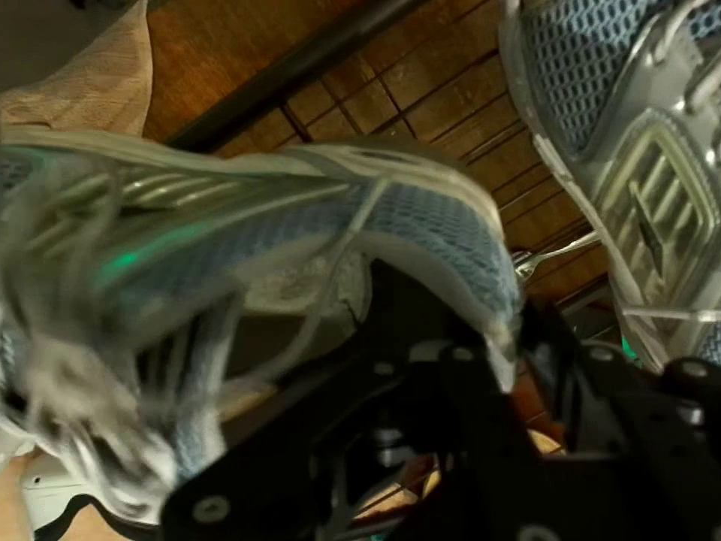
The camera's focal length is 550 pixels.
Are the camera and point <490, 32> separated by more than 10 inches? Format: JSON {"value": true}
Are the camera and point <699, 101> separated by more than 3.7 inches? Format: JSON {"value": true}
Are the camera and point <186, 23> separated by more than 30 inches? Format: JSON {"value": false}
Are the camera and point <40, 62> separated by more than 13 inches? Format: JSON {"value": true}
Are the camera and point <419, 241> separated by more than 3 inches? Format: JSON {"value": true}
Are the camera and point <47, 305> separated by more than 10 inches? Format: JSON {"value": false}
